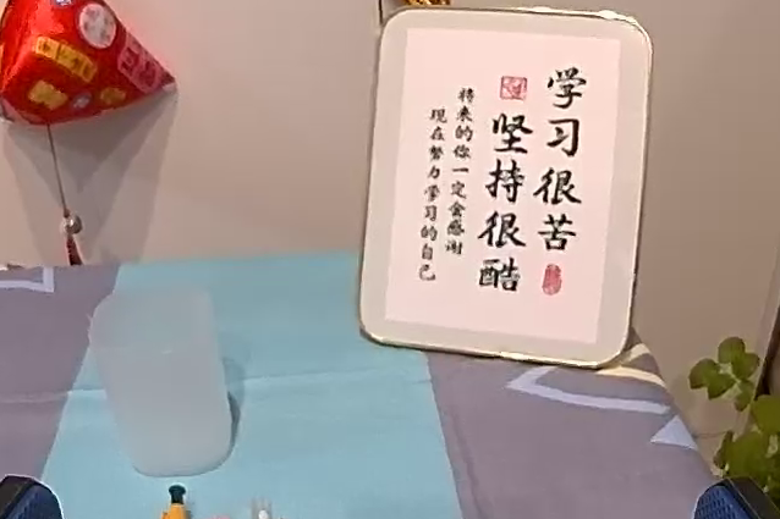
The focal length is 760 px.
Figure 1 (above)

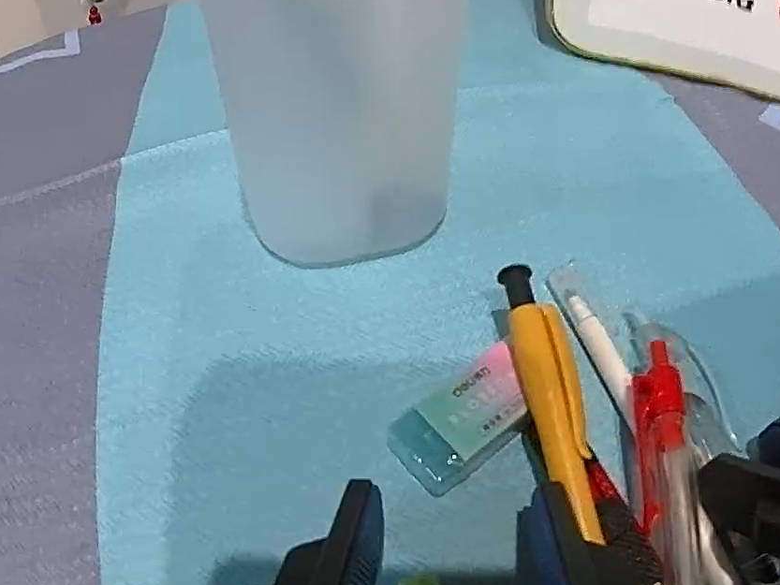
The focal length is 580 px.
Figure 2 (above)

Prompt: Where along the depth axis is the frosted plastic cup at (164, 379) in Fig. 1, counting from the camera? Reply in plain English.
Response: The photo places the frosted plastic cup at (164, 379) in Fig. 1 at a depth of 38.9 cm.

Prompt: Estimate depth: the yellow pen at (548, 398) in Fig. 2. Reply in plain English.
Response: The distance between the lens and the yellow pen at (548, 398) in Fig. 2 is 13.6 cm.

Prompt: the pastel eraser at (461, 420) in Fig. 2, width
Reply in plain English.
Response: The width of the pastel eraser at (461, 420) in Fig. 2 is 2.1 cm.

